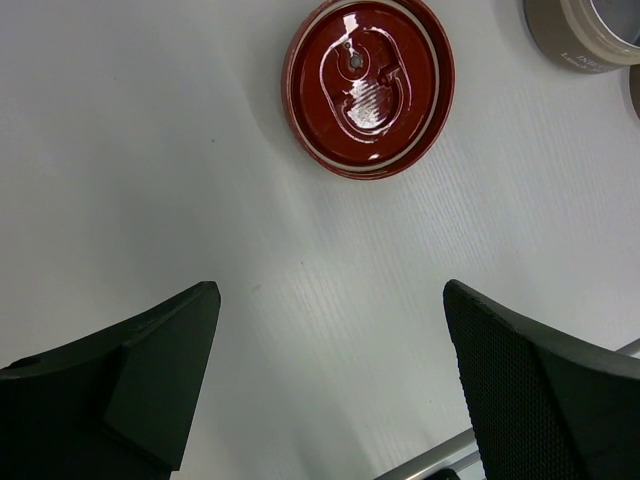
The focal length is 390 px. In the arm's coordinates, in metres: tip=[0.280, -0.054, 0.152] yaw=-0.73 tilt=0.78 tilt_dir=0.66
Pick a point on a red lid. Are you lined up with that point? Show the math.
Red lid: at (367, 75)
Spot straight below the gripper: (297, 248)
Gap right in the picture ≈ 0.045 m
Gap up in the picture ≈ 0.115 m
Picture right, in the arm's axes = (cos(yaw), sin(yaw)) = (cos(-0.73), sin(-0.73)) = (0.745, -0.667)
Picture up, in the arm's axes = (-sin(yaw), cos(yaw)) = (0.667, 0.745)
Move = gap right × picture right + gap up × picture up = 0.045 × (0.745, -0.667) + 0.115 × (0.667, 0.745) = (0.110, 0.056) m
Target = tip + move = (0.280, -0.054) + (0.110, 0.056) = (0.390, 0.002) m
Distance to move = √(0.110² + 0.056²) = 0.123 m
Lined up (within 0.02 m)? 0.123 ≥ 0.02, so no
